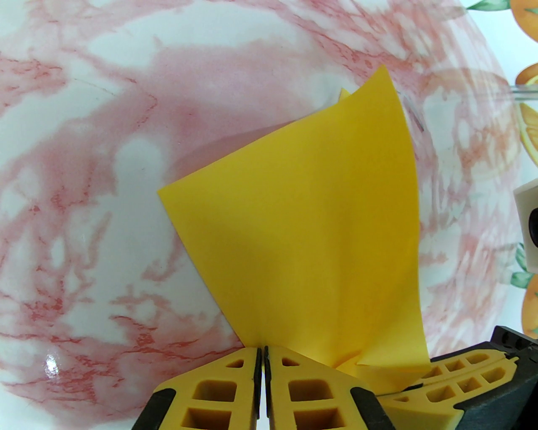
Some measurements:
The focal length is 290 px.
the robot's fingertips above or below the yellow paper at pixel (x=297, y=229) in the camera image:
below
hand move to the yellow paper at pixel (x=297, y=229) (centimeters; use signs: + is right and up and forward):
(+1.8, +3.7, +1.8)
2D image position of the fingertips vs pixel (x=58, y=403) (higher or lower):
higher
